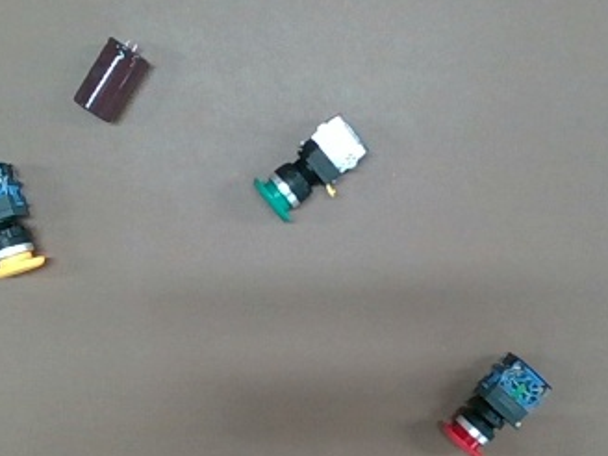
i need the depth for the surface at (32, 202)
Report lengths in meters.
0.532 meters
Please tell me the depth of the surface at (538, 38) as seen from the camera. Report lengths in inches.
20.5 inches
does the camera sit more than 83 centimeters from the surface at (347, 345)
no
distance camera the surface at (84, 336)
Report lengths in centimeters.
54.0 centimeters
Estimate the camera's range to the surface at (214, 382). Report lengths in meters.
0.542 meters
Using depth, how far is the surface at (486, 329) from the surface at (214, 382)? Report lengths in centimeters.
21.1 centimeters
